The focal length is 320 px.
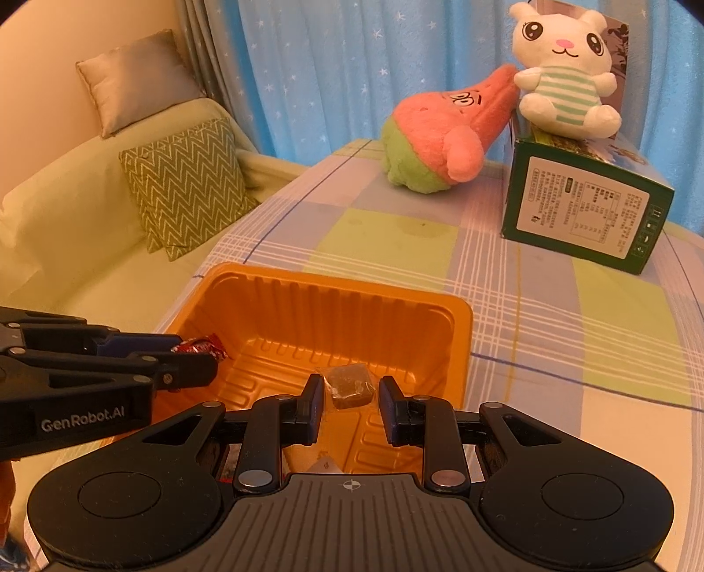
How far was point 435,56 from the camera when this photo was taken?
0.559m

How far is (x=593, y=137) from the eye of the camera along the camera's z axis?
252 mm

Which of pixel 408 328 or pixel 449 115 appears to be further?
pixel 449 115

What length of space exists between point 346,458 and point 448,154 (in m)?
0.347

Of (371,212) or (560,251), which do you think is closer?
(560,251)

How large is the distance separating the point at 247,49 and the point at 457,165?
3.551 feet

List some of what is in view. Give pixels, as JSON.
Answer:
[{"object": "small clear-wrapped brown snack", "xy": [350, 383]}]

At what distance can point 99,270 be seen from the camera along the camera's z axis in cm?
94.1

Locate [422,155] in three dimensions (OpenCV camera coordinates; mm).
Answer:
(92, -190, 383)

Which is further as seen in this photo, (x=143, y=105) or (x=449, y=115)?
(x=143, y=105)

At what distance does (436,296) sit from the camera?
228 millimetres

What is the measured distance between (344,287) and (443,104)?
32.2 centimetres

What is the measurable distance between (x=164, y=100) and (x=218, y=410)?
4.317 ft

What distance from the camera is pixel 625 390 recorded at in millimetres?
213

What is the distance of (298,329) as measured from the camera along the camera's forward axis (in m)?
0.275

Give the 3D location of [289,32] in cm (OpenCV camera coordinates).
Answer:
(-19.3, -85.5, 75.9)

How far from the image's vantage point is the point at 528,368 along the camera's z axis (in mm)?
248

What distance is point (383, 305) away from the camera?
0.771 feet
